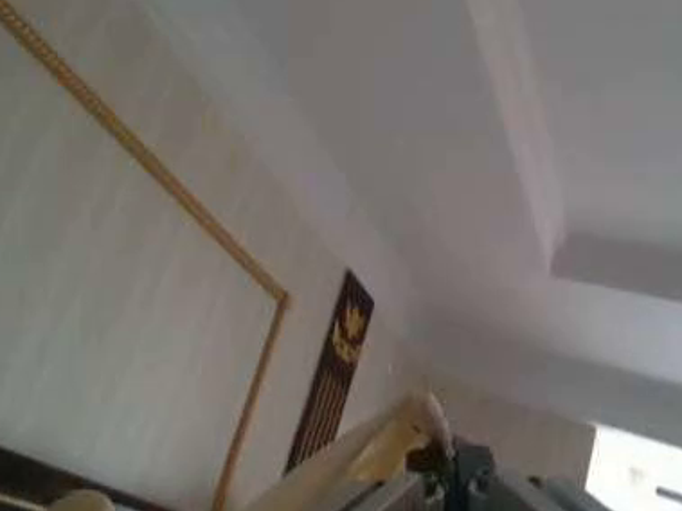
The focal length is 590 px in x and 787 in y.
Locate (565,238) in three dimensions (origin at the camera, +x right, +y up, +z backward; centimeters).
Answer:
(106.2, 6.1, -265.2)

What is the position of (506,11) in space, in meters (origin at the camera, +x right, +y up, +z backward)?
(0.522, 0.574, -1.795)

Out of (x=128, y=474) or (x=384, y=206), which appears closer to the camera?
(x=128, y=474)

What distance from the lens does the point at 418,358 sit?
3.88 m

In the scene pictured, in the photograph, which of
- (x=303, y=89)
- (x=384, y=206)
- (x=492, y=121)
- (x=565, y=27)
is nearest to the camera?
(x=565, y=27)

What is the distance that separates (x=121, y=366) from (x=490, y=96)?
1.43 m

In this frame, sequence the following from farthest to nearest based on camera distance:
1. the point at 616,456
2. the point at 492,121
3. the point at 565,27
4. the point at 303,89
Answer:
1. the point at 616,456
2. the point at 303,89
3. the point at 492,121
4. the point at 565,27

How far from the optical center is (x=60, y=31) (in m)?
1.80

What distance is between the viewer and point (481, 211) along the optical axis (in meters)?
2.56

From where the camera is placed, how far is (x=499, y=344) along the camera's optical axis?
366.6 cm

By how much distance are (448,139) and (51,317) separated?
142.8cm

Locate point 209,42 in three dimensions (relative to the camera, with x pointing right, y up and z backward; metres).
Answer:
(-0.469, 0.581, -2.202)

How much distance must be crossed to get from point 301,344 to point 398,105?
41.52 inches

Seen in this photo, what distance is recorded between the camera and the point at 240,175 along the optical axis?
243.2 cm

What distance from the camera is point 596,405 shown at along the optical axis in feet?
10.72

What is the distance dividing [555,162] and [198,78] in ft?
4.58

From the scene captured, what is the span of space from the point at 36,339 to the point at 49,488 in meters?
0.34

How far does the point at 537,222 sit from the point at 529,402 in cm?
138.1

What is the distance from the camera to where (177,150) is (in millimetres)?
2178

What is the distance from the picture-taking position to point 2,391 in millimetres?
1760

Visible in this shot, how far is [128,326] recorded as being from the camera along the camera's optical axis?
207.8cm

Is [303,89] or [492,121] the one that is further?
[303,89]

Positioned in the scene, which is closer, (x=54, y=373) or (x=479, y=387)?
(x=54, y=373)
